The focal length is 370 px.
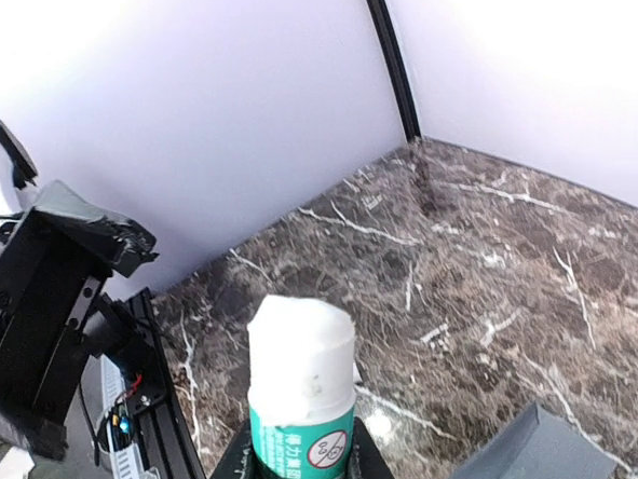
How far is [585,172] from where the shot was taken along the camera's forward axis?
52.9cm

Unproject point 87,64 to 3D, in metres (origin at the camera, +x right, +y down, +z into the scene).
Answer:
(-0.384, -0.299, 0.491)

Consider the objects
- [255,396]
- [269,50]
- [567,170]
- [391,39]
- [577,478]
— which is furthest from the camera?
[391,39]

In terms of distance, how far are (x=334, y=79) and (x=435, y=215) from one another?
377 millimetres

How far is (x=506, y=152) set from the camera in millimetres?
674

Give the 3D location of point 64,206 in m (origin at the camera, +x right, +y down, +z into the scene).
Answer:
(-0.116, -0.016, 0.141)

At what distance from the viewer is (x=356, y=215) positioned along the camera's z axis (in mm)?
670

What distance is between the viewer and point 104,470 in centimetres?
37.2

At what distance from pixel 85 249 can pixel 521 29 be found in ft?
2.19

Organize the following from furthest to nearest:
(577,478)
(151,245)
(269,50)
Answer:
(269,50), (577,478), (151,245)

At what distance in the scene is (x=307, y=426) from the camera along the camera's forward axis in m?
0.07

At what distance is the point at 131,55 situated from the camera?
1.726 feet

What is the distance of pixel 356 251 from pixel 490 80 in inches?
16.52

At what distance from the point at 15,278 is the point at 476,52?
741mm

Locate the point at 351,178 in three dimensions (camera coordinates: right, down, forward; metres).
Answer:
(0.070, -0.131, 0.788)

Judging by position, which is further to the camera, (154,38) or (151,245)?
(154,38)

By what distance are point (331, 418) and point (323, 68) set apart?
772 mm

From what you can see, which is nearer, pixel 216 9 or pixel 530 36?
pixel 530 36

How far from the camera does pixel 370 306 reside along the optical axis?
488mm

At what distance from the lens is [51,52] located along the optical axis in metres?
0.45

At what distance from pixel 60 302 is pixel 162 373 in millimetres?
384

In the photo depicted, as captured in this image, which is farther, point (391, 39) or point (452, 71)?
point (391, 39)

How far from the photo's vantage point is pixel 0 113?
0.43 meters
